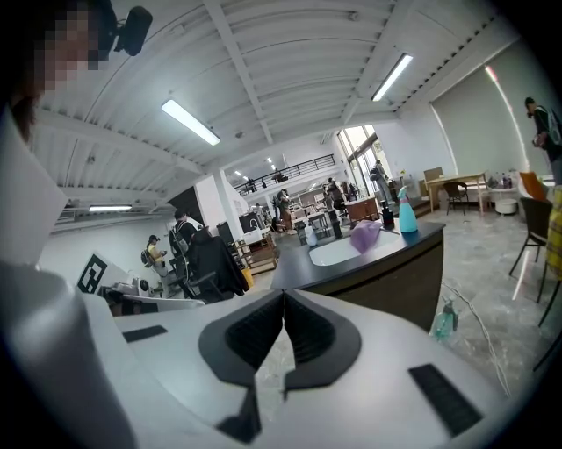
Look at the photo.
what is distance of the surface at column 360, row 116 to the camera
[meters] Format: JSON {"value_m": 2.51}
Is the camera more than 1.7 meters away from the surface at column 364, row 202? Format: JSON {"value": true}
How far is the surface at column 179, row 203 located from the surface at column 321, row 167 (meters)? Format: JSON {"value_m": 4.80}
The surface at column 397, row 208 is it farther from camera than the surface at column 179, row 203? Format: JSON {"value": false}
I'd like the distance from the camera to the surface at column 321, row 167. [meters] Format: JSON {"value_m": 4.28}
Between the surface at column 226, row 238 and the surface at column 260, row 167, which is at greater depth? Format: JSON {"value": "surface at column 260, row 167"}
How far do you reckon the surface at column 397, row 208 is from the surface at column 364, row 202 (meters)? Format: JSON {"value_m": 1.11}
